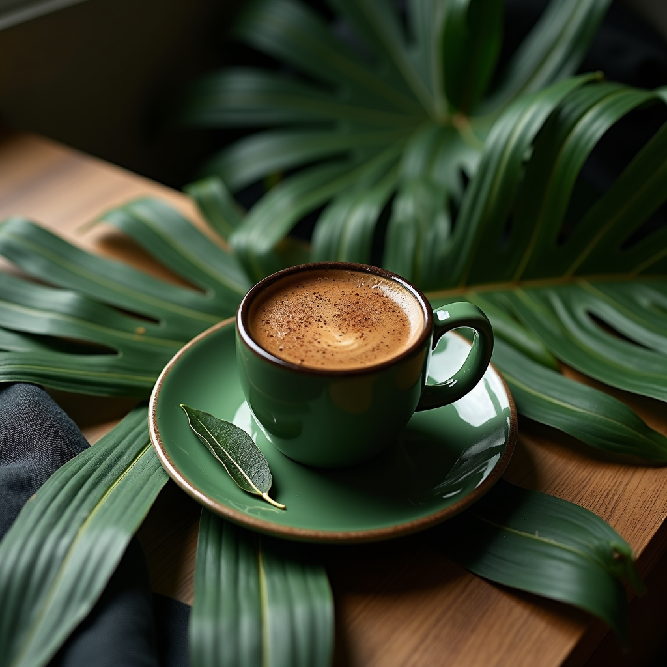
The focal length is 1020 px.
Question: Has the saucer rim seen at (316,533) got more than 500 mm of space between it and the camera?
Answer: No.

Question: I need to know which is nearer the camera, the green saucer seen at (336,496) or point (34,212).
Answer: The green saucer seen at (336,496).

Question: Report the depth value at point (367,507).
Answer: 40.6 cm.

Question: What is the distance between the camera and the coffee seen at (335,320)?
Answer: 42.7 cm.

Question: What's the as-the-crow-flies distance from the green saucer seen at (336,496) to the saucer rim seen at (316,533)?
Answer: 2.9 cm.

